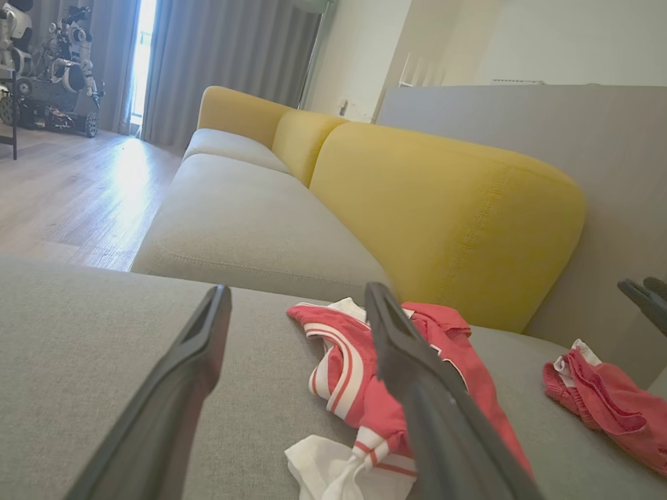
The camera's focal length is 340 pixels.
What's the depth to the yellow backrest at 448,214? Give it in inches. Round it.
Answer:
I'd estimate 30 inches.
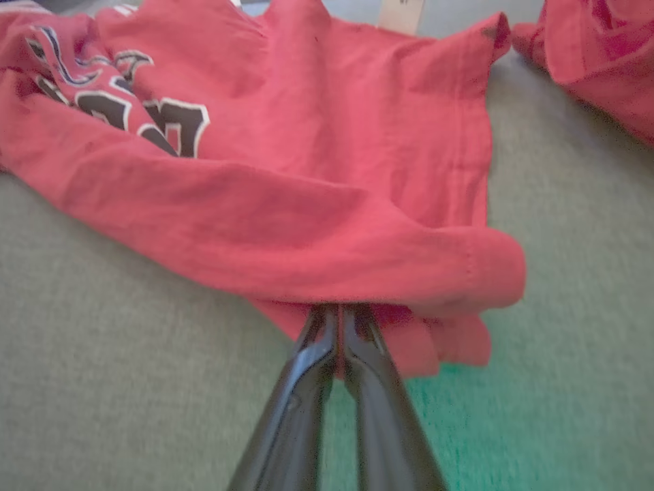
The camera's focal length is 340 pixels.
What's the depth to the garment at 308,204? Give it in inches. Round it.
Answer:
I'd estimate 4 inches.
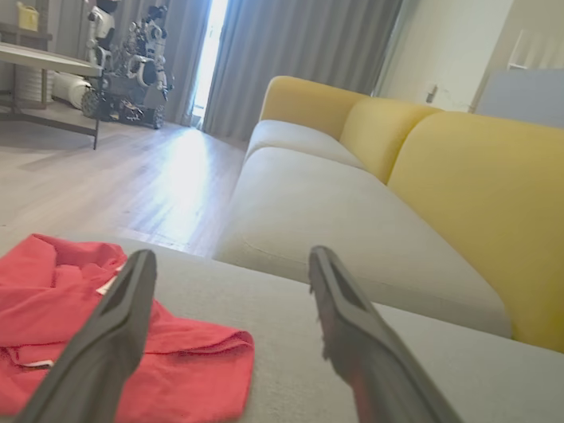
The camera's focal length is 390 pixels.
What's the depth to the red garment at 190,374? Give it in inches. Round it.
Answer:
I'd estimate 12 inches.
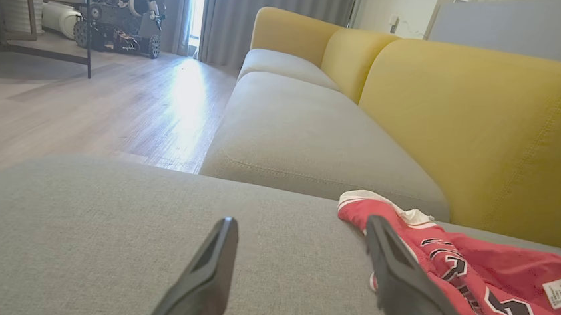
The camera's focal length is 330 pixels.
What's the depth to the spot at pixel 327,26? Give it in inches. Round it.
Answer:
I'd estimate 109 inches.
